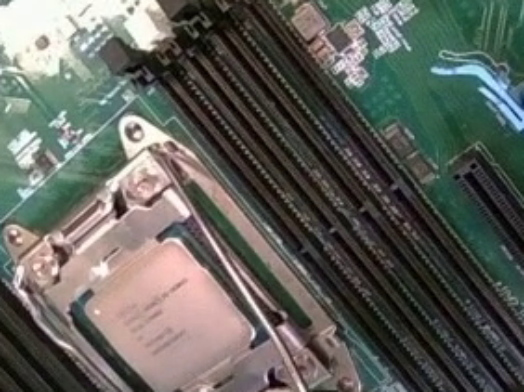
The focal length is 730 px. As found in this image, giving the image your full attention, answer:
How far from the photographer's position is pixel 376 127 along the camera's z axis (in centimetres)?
18.7

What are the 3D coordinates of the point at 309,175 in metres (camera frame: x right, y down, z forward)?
(0.013, -0.005, 0.195)

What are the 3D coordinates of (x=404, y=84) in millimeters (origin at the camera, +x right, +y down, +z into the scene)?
(35, -28, 182)

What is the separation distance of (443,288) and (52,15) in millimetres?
129

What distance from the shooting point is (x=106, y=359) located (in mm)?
231

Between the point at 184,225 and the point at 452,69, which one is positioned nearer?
the point at 452,69

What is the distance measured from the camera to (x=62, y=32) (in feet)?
0.664

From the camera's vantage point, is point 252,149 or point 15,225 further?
point 15,225

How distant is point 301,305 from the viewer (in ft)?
0.683

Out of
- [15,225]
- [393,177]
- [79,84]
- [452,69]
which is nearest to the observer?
[452,69]

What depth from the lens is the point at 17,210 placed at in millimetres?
226

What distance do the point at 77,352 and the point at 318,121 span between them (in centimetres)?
11.0

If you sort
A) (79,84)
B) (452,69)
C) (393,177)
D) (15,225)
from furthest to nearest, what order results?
(15,225)
(79,84)
(393,177)
(452,69)

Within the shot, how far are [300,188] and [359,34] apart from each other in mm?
43

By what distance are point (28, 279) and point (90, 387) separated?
0.136 ft

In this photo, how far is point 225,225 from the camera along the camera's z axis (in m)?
0.206

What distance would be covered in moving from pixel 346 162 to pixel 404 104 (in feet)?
0.069

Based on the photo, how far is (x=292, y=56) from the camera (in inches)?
7.18

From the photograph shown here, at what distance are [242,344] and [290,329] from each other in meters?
0.015

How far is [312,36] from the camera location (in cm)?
18.2

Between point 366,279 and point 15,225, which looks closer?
point 366,279

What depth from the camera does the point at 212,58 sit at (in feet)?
0.626

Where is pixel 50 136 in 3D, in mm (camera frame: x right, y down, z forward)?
(-61, -17, 214)
